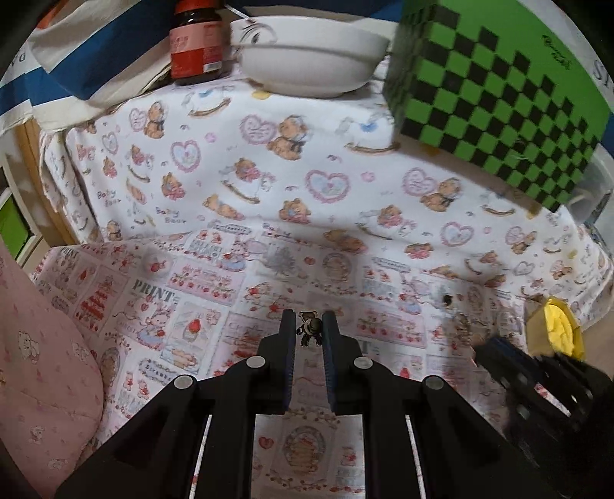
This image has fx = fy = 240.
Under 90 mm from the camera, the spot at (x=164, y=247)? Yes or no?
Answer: no
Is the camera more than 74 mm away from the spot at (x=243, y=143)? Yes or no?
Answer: yes
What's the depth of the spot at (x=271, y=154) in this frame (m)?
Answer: 0.175 m
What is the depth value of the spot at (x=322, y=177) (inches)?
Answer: 7.1 in
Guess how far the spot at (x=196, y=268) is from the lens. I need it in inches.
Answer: 8.2 in
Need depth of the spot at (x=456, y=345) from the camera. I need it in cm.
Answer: 18.5 cm
